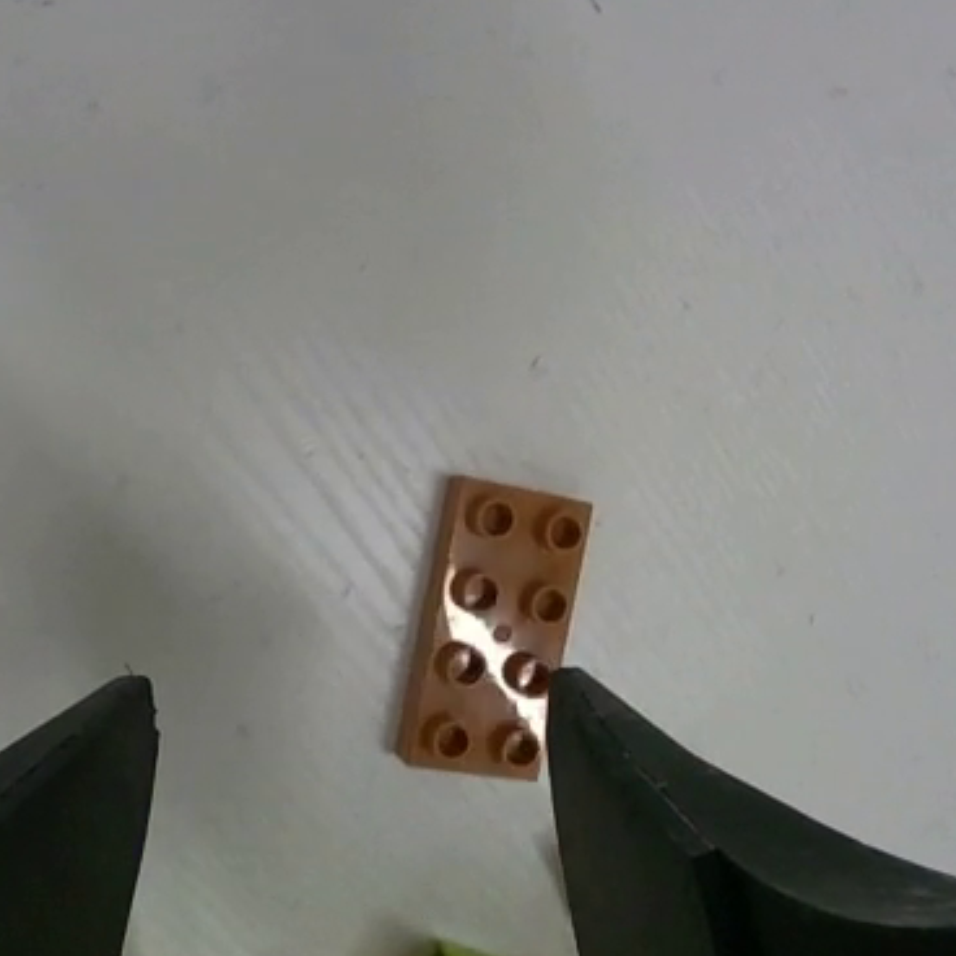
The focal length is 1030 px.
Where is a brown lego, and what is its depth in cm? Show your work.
Pixel: (500, 593)
Endpoints: (464, 769), (520, 489)
Size in the image = sqrt((520 - 464)^2 + (769 - 489)^2) = 286 px
Physical size: about 6.1 cm
Distance = focal length * physical size / size in the image = 1030 * 6.1 / 286 = 22.0 cm
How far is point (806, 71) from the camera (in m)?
0.24
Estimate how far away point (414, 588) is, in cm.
22.5
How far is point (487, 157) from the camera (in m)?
0.22
